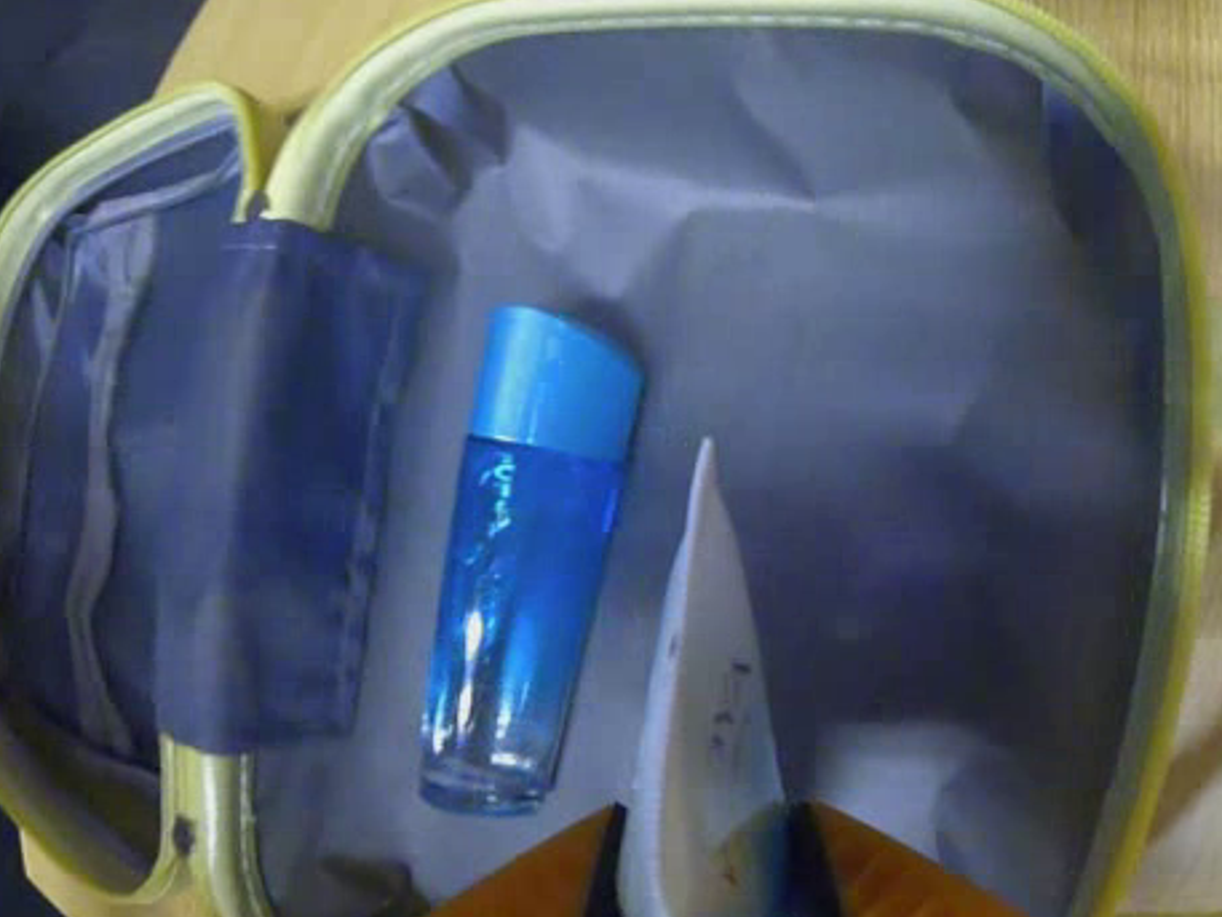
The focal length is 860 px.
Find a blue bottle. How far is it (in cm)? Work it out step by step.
Location: (562, 380)
Edge pixels: (446, 550), (601, 581)
Apparent span = √((601 − 446)² + (581 − 550)²) = 158 px
Actual span ≈ 3.9 cm
Depth = focal length × actual span / apparent span = 860 × 3.9 / 158 = 21.2 cm
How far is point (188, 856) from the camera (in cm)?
18.9
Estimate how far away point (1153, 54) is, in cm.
19.7
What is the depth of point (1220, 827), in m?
0.177
